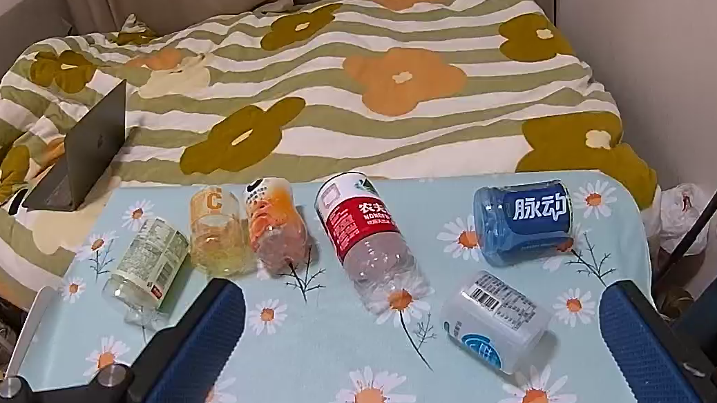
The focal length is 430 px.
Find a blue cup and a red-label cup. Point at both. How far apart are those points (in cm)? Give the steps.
Blue cup: pixel (523, 223), depth ≈ 37.7 cm
Red-label cup: pixel (369, 238), depth ≈ 36.4 cm
Offset across the image ≈ 13.8 cm
Depth offset = 37.7 − 36.4 = 1.3 cm
Distance = √(offset across the image² + depth offset²) = √(13.8² + 1.3²) = 13.9 cm
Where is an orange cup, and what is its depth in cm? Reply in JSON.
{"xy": [276, 223], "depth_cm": 38.3}
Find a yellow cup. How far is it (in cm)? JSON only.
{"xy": [219, 230], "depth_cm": 38.6}
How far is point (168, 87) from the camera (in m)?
1.047
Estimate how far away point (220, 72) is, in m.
1.111
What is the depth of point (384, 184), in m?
0.494
